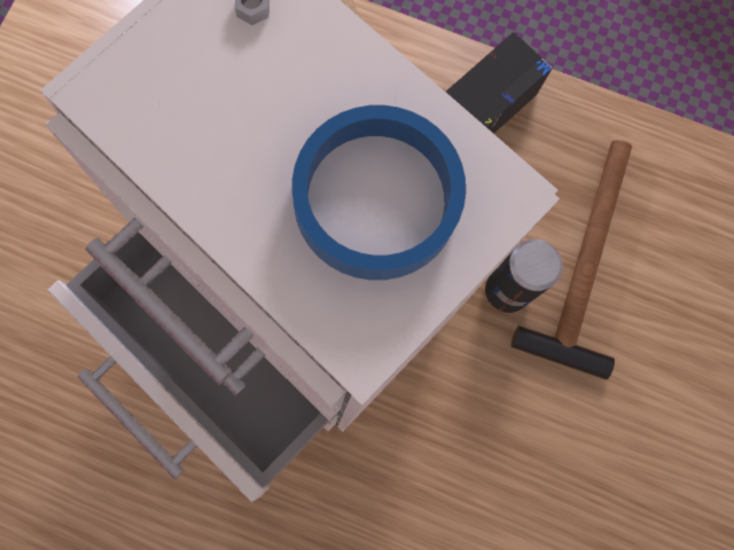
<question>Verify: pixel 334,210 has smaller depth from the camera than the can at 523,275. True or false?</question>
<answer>true</answer>
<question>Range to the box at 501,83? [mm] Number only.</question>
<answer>905</answer>
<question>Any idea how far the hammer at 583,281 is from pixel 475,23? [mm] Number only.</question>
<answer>1299</answer>
